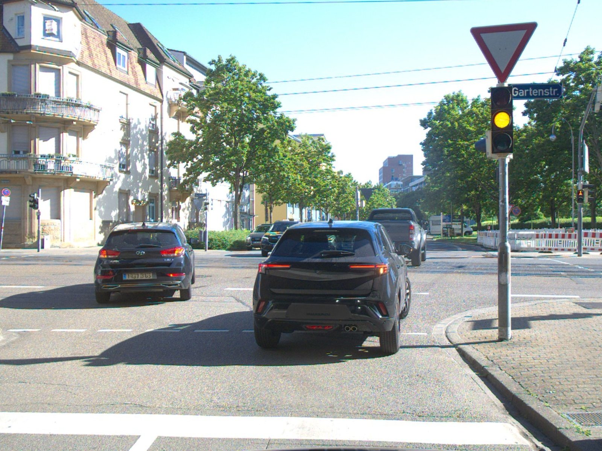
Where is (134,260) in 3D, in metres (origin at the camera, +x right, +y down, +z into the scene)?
(-3.03, 0.61, 11.24)

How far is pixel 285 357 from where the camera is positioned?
6718 millimetres

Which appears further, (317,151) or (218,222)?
(317,151)

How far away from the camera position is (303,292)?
6.80 meters

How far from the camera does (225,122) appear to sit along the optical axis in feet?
139

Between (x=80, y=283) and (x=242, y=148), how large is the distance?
28.3 metres

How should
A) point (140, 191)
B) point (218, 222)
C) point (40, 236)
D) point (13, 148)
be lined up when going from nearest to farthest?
point (40, 236)
point (13, 148)
point (140, 191)
point (218, 222)

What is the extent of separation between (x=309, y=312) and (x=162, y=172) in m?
44.5

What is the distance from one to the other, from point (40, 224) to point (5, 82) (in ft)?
28.4

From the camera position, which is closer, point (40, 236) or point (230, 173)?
point (40, 236)

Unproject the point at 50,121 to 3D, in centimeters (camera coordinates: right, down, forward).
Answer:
(-1494, -591, 3680)

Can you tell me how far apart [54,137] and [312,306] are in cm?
3451

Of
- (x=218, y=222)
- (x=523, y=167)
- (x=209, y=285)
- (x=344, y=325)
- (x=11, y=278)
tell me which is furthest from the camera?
(x=218, y=222)

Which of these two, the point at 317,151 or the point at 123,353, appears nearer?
the point at 123,353

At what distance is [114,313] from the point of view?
10.6m

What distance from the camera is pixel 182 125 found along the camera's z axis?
52903 millimetres

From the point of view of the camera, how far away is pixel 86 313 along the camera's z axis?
1078cm

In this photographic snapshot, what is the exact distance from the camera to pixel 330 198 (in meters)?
79.5

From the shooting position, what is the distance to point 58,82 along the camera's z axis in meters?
37.4

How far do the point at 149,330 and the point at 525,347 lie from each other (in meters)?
5.21

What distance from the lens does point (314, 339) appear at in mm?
7984

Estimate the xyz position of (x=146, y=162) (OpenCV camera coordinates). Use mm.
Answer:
(-11815, -4555, 46873)

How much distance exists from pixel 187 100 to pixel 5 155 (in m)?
13.6
